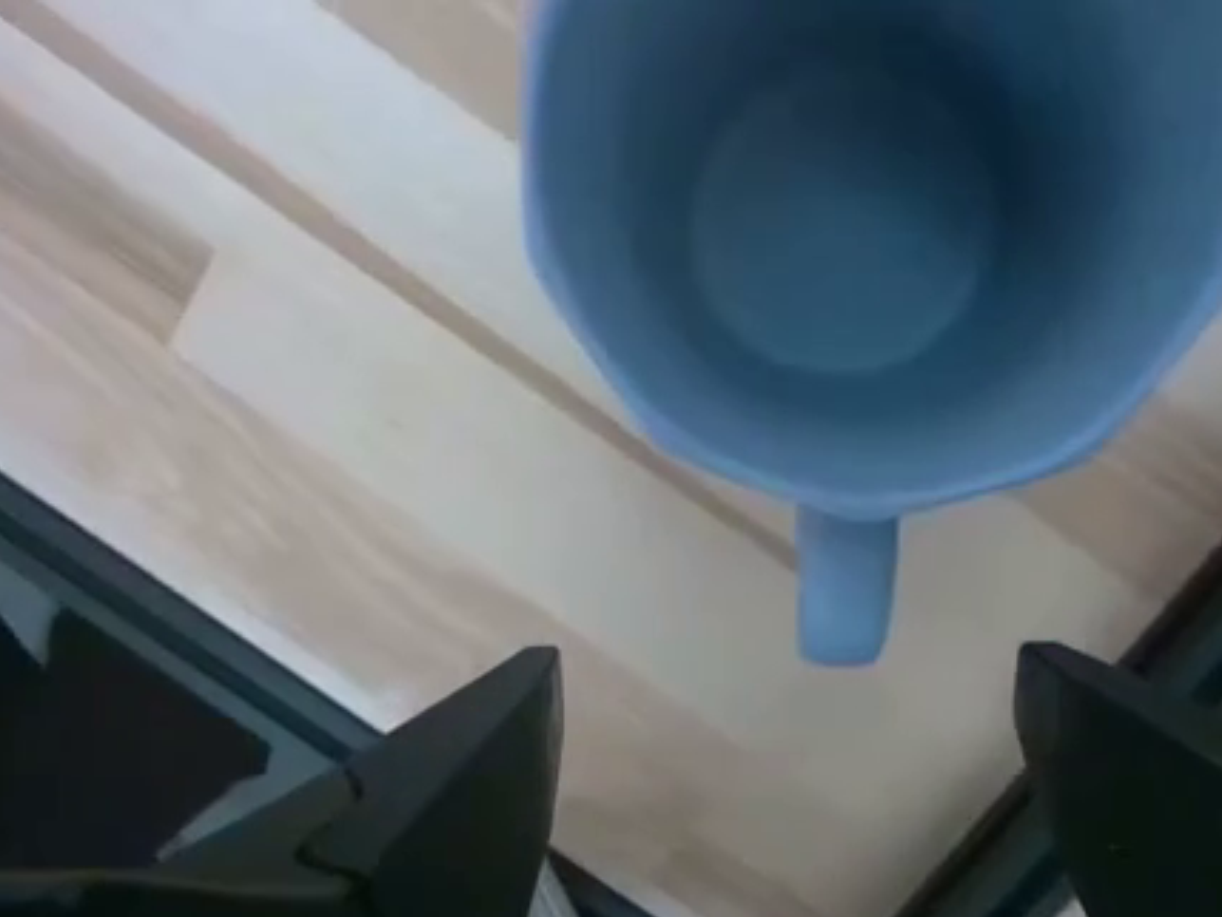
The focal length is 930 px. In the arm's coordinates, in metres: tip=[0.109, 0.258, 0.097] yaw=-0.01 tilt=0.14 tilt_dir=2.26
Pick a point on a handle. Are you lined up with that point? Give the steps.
Handle: at (847, 545)
Spot straight below the gripper: (791, 604)
Gap right in the image ≈ 0.008 m
Gap up in the image ≈ 0.010 m
Image right, in the arm's axes = (cos(yaw), sin(yaw)) = (cos(-0.01), sin(-0.01)) = (1.000, -0.010)
Image up, in the arm's axes = (-sin(yaw), cos(yaw)) = (0.010, 1.000)
Move = gap right × image right + gap up × image up = 0.008 × (1.000, -0.010) + 0.010 × (0.010, 1.000) = (0.008, 0.010) m
New position = tip + move = (0.109, 0.258) + (0.008, 0.010) = (0.117, 0.268) m
Length of the move = √(0.008² + 0.010²) = 0.013 m
Lined up (within 0.02 m)? 0.013 < 0.02, so yes
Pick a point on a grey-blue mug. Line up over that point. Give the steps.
Grey-blue mug: at (890, 203)
Spot straight below the gripper: (791, 604)
Gap right in the image ≈ 0.019 m
Gap up in the image ≈ 0.060 m
Image right, in the arm's axes = (cos(yaw), sin(yaw)) = (cos(-0.01), sin(-0.01)) = (1.000, -0.010)
Image up, in the arm's axes = (-sin(yaw), cos(yaw)) = (0.010, 1.000)
Move = gap right × image right + gap up × image up = 0.019 × (1.000, -0.010) + 0.060 × (0.010, 1.000) = (0.020, 0.060) m
New position = tip + move = (0.109, 0.258) + (0.020, 0.060) = (0.129, 0.318) m
Length of the move = √(0.020² + 0.060²) = 0.063 m
Already lined up (within 0.02 m)? 0.063 ≥ 0.02, so no
